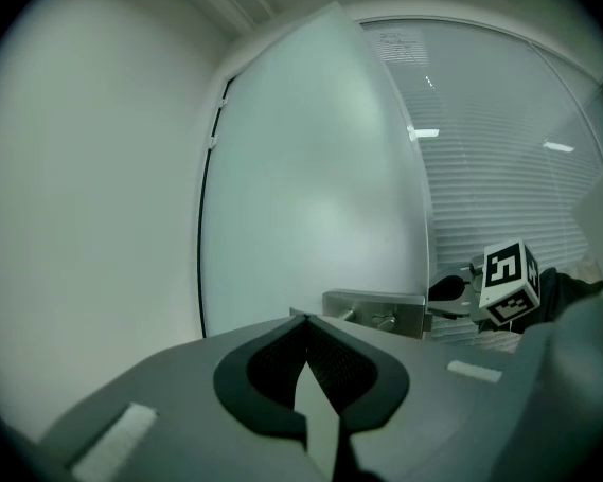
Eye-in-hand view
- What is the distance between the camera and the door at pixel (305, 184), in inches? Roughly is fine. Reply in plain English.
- The camera is 19 in from the door at pixel (305, 184).
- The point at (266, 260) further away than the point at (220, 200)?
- No
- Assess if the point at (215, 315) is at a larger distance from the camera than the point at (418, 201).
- Yes
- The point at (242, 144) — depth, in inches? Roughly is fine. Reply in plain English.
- 26 in.
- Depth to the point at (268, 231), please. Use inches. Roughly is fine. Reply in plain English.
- It's roughly 21 in from the lens.
